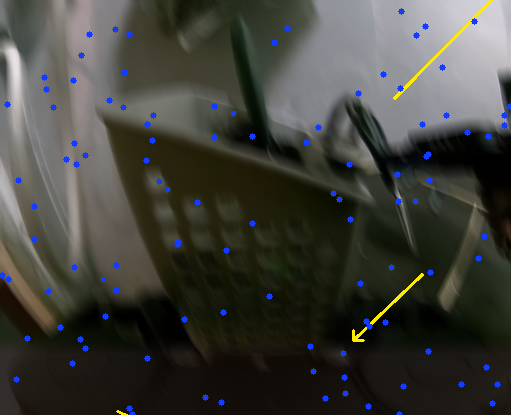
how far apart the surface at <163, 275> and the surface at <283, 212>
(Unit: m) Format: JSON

{"estimate_m": 0.047}

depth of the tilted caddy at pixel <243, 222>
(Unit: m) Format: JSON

{"estimate_m": 0.070}

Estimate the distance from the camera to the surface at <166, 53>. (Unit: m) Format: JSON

{"estimate_m": 0.305}

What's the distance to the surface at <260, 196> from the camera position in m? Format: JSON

{"estimate_m": 0.066}

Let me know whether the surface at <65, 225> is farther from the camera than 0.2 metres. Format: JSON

{"estimate": true}

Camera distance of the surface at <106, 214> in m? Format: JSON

{"estimate_m": 0.396}

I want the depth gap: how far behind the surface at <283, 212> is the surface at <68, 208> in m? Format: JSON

{"estimate_m": 0.310}

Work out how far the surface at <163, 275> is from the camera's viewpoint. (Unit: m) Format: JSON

{"estimate_m": 0.082}

